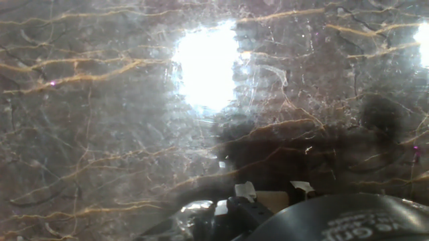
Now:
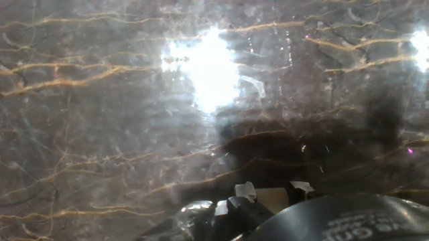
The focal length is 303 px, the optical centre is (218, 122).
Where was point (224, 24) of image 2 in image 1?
[243, 13]
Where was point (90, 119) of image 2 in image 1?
[111, 114]
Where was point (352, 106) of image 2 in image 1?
[375, 91]
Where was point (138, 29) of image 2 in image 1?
[157, 22]
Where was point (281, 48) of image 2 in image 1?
[302, 35]
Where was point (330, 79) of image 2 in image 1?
[352, 65]
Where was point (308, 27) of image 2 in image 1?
[328, 13]
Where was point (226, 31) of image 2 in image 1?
[246, 20]
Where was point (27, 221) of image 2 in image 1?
[50, 220]
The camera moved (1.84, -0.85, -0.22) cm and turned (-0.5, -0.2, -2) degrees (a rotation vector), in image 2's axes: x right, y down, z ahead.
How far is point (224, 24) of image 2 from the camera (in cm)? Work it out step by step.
Match in image 1: (243, 13)
Lens distortion: small
Corrected for the turn = (243, 13) rotated by (0.5, 0.2, 2) degrees = (248, 11)
Disparity in x = 248 - 224 = 24 px
Pixels from centre = 248 - 218 = 30 px
Depth = (focal length * move right - pixels from centre * move ahead) / disparity = (303 * 1.84 - 30 * (-0.22)) / 24 = (557.52 - (-6.6)) / 24 = 564.12 / 24 = 23.5 cm
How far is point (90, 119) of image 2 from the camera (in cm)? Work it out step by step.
Match in image 1: (111, 114)
Lens distortion: small
Corrected for the turn = (111, 114) rotated by (0.5, 0.2, 2) degrees = (113, 108)
Disparity in x = 113 - 90 = 23 px
Pixels from centre = 113 - 218 = -105 px
Depth = (focal length * move right - pixels from centre * move ahead) / disparity = (303 * 1.84 - (-105) * (-0.22)) / 23 = (557.52 - 23.1) / 23 = 534.42 / 23 = 23.2 cm
